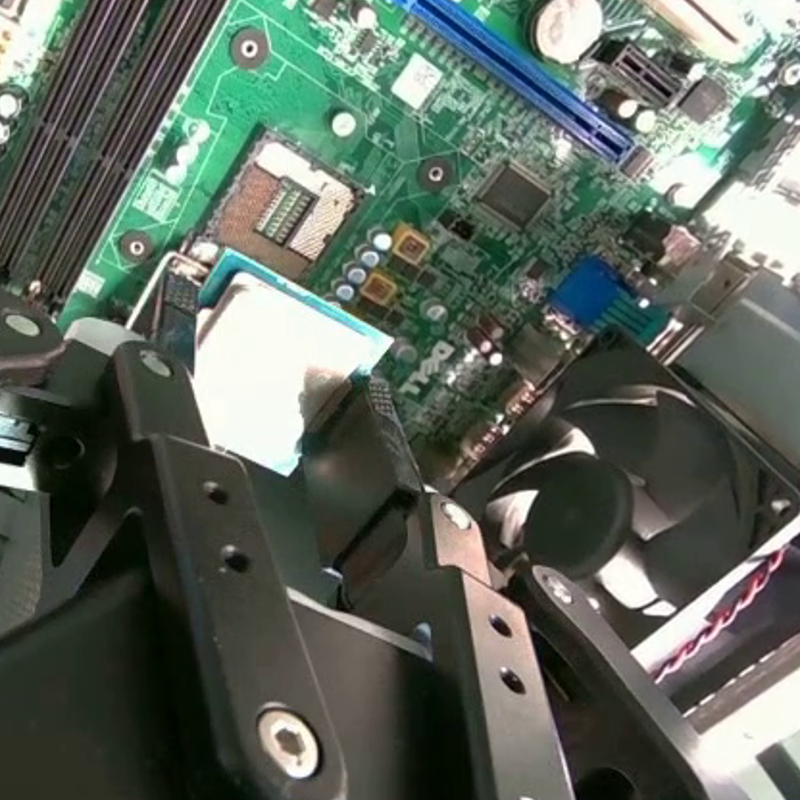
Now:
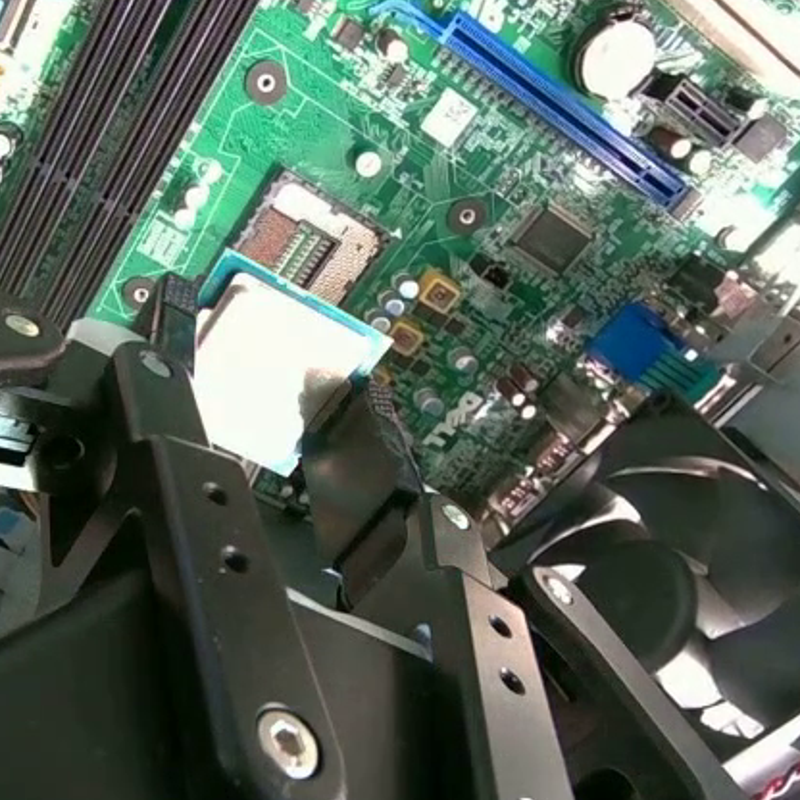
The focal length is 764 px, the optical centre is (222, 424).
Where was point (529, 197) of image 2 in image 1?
[492, 155]
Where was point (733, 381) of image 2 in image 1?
[680, 325]
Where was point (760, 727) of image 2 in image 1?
[677, 607]
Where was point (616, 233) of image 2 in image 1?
[573, 190]
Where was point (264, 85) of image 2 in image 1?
[247, 51]
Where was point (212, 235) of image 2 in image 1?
[201, 191]
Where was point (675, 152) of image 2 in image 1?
[623, 112]
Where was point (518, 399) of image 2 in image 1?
[485, 346]
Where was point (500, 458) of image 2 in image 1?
[472, 406]
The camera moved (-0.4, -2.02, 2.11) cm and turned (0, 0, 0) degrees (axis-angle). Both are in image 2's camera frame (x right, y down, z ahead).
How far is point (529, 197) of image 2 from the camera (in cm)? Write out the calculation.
In image 1: (492, 155)
Lens distortion: small
Corrected for the turn = (492, 155) rotated by (0, 0, 0) degrees = (492, 155)
Parallax in y = 155 - 197 = -42 px
Pixels from centre = 155 - 424 = -269 px
Depth = (focal length * move down - pixels from centre * move ahead) / parallax = (764 * (-2.02) - (-269) * 2.11) / (-42) = (-1543.28 - (-567.59)) / (-42) = -975.69 / (-42) = 23.2 cm
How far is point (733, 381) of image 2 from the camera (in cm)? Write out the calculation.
In image 1: (680, 325)
Lens distortion: small
Corrected for the turn = (680, 325) rotated by (0, 0, 0) degrees = (680, 325)
Parallax in y = 325 - 381 = -56 px
Pixels from centre = 325 - 424 = -99 px
Depth = (focal length * move down - pixels from centre * move ahead) / parallax = (764 * (-2.02) - (-99) * 2.11) / (-56) = (-1543.28 - (-208.89)) / (-56) = -1334.39 / (-56) = 23.8 cm
